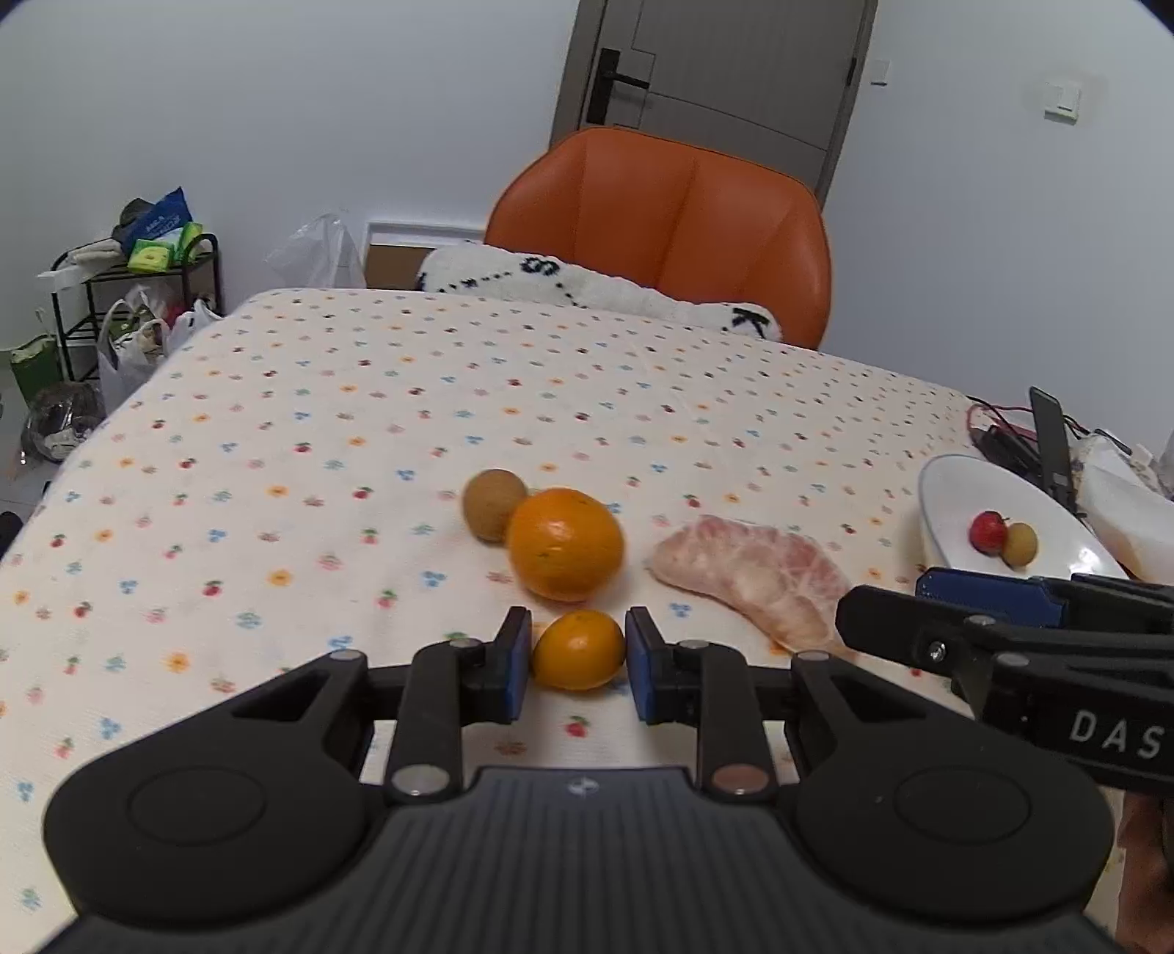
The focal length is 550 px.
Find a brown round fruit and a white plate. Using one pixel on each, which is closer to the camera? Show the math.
Brown round fruit: pixel (491, 498), depth ≈ 19.3 cm
White plate: pixel (955, 485), depth ≈ 25.8 cm
Depths: 19.3 < 25.8
Answer: brown round fruit
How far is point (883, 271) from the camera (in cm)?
123.9
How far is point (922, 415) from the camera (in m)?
0.405
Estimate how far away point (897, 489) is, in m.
0.295
